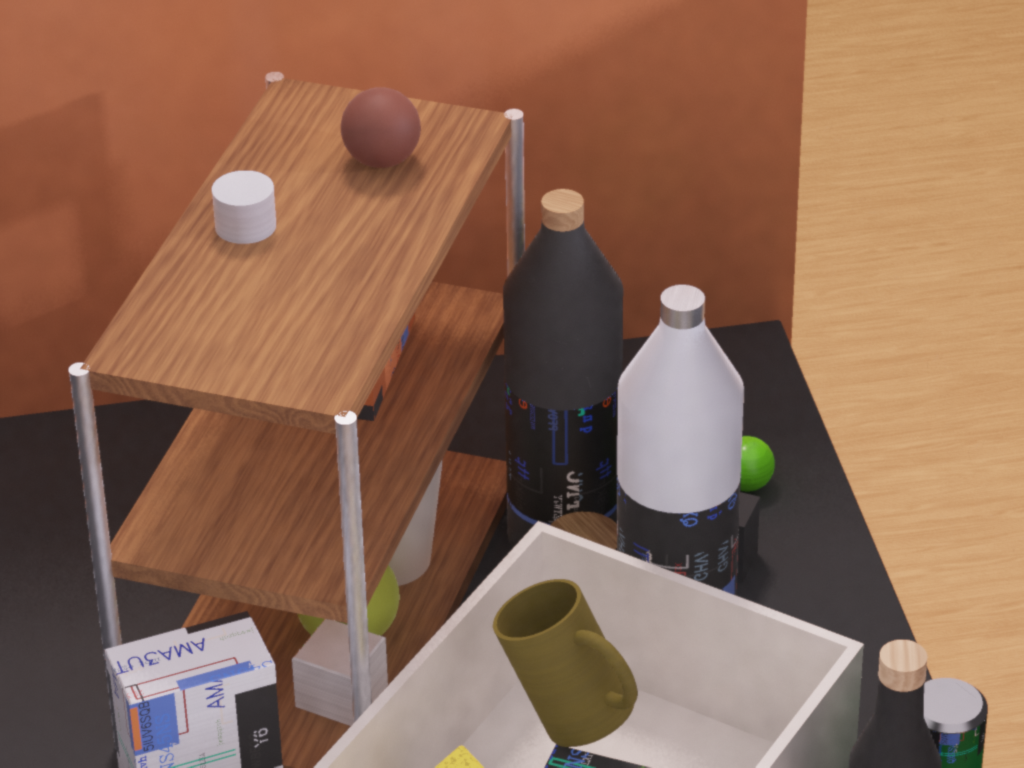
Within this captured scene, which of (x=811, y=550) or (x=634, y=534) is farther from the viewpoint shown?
(x=811, y=550)

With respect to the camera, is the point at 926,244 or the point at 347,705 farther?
the point at 926,244

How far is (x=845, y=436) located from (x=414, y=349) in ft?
5.551

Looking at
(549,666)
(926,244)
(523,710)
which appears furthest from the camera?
(926,244)

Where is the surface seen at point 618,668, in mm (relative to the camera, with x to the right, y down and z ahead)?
(71, 190, 2212)

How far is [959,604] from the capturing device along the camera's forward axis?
382.6 cm

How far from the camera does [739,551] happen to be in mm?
2493

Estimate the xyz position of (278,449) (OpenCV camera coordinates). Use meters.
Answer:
(-0.166, 0.047, 2.363)

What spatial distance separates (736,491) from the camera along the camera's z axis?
7.741ft

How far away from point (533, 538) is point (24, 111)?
1.701 feet

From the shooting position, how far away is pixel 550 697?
7.373ft

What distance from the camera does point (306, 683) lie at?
2368 mm

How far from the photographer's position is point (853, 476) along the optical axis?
4012mm

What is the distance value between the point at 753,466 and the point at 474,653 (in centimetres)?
33.7

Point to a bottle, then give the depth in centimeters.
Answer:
(681, 448), 230.2 centimeters

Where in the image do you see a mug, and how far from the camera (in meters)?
(565,663), 2.232 meters

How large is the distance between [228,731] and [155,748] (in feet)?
0.166

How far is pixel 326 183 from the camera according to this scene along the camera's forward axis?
2.337 metres

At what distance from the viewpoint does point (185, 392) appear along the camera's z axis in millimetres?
2156
